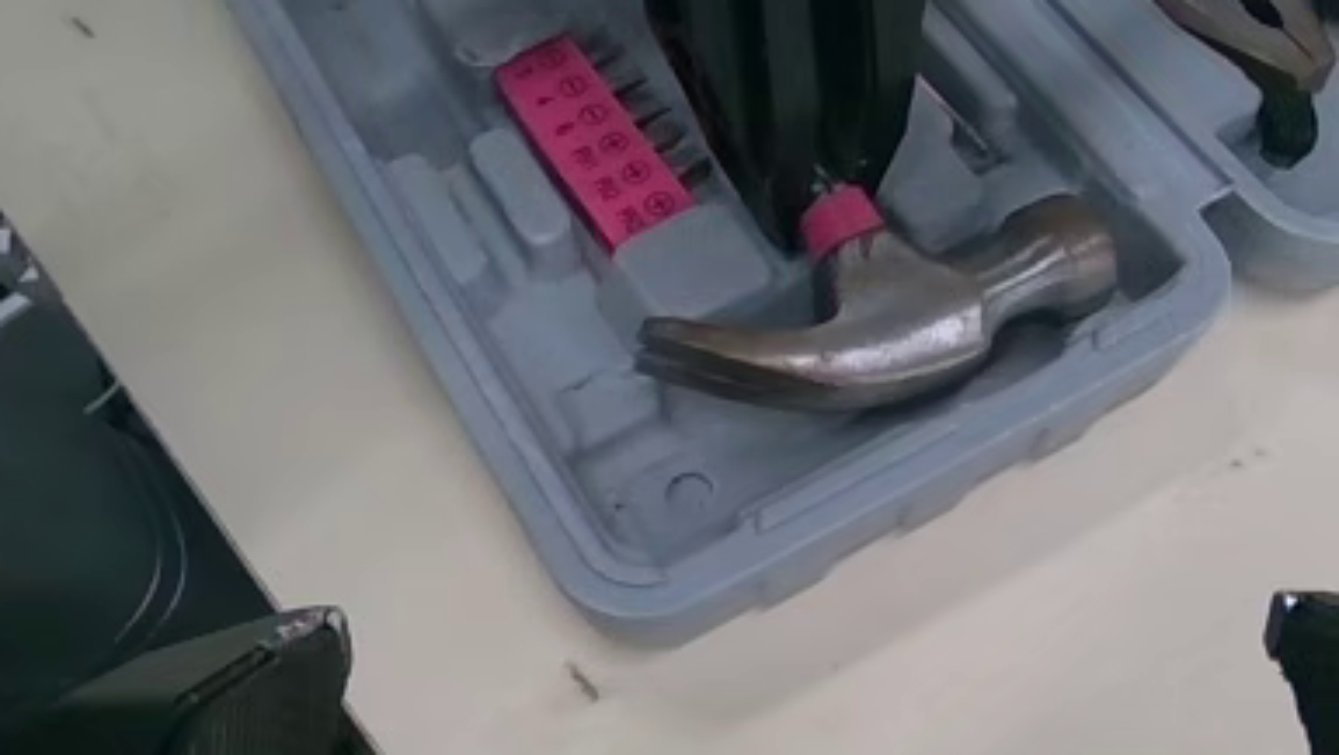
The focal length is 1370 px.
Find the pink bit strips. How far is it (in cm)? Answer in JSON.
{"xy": [603, 126], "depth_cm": 24.4}
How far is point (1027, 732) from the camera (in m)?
0.212
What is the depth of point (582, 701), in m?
0.217
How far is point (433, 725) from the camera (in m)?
0.217
